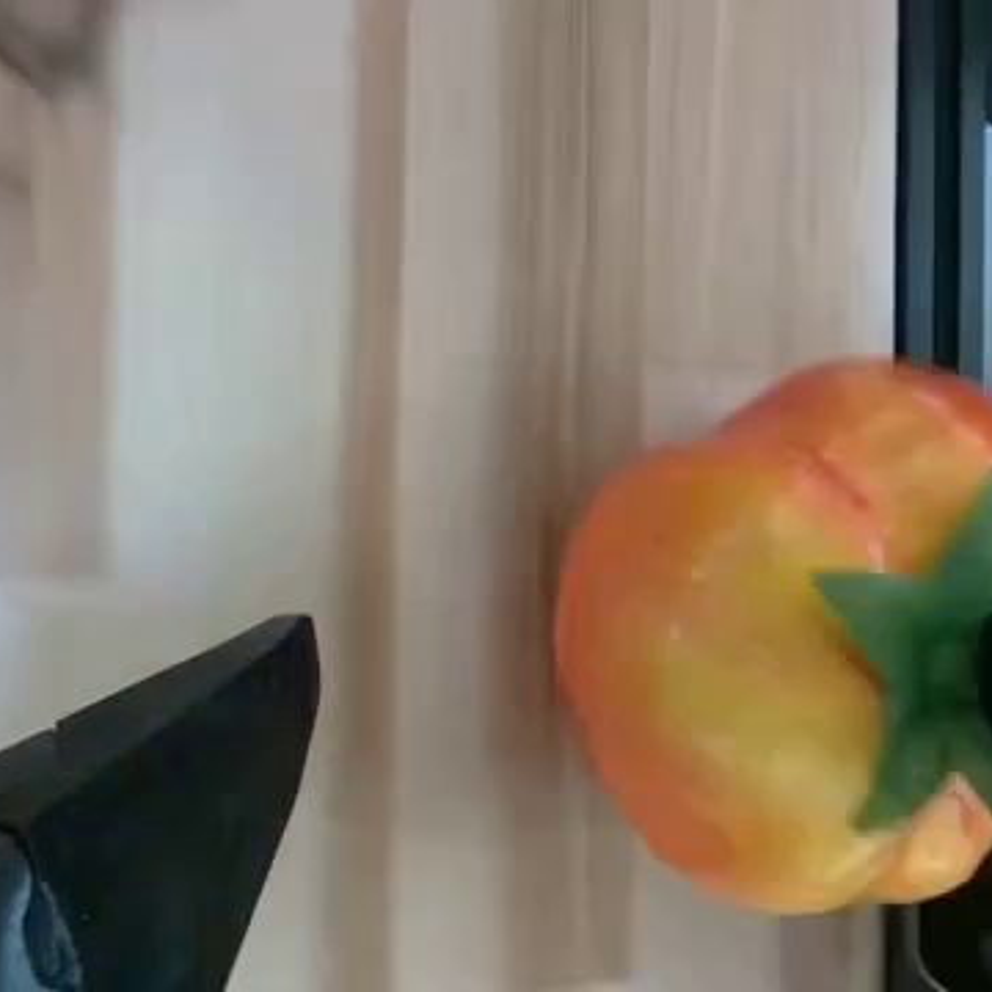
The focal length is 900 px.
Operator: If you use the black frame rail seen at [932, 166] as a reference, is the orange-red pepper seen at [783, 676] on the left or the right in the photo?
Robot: left
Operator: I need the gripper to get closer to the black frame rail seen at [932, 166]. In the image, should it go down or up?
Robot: up
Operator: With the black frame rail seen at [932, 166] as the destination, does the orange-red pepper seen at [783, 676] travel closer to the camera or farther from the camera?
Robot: farther
